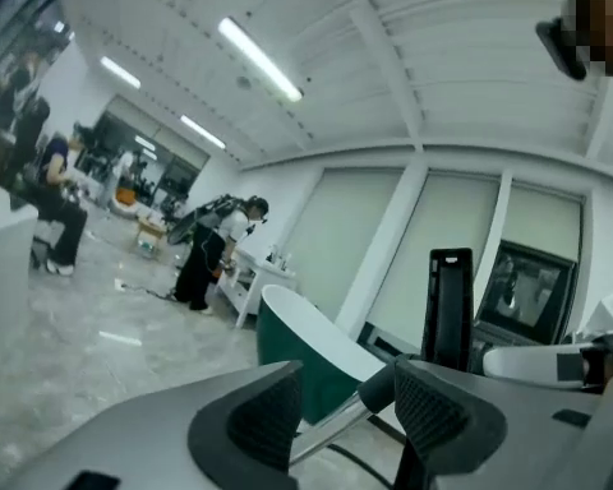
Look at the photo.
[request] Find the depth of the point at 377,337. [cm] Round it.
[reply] about 202 centimeters
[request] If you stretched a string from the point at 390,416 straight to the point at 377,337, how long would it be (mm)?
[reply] about 1026 millimeters
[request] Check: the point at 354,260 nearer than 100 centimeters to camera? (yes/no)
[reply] no
